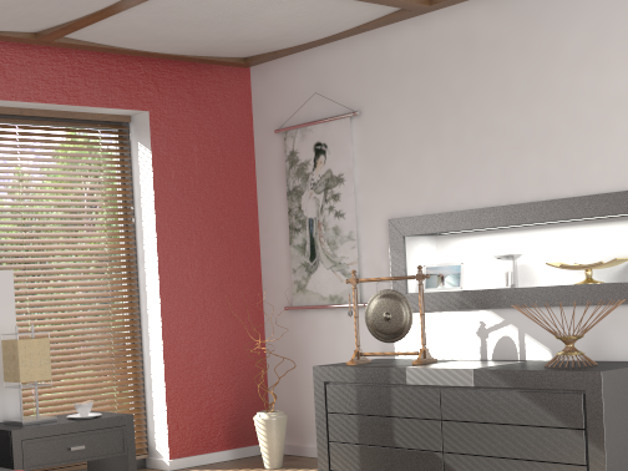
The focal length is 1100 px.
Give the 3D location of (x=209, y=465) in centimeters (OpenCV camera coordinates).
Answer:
(-62, 137, 647)

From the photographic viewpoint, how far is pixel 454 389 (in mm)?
5138

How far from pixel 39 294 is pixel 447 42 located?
8.52ft

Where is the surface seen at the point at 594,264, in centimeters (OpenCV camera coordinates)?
(131, 14, 533)

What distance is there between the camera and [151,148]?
6434 mm

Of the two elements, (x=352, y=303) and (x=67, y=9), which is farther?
(x=352, y=303)

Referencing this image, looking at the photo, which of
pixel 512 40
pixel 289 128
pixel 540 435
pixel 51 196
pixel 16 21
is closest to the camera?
pixel 540 435

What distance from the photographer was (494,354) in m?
5.67

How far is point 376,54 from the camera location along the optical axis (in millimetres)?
6244

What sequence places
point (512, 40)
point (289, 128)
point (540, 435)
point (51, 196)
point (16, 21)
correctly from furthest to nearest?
point (289, 128)
point (51, 196)
point (512, 40)
point (16, 21)
point (540, 435)

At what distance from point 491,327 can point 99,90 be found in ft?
8.28

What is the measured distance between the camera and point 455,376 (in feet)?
16.8

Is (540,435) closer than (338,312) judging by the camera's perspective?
Yes

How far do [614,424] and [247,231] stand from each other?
2916mm

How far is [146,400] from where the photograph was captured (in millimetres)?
6498

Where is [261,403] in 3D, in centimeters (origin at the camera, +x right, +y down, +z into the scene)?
(-33, 105, 687)

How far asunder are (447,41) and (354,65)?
67cm

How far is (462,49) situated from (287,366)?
7.22 ft

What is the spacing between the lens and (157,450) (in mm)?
6424

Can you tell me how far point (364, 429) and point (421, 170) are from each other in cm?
143

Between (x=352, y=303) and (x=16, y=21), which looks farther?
(x=352, y=303)

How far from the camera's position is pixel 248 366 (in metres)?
6.82

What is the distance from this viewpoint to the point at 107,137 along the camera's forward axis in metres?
6.45
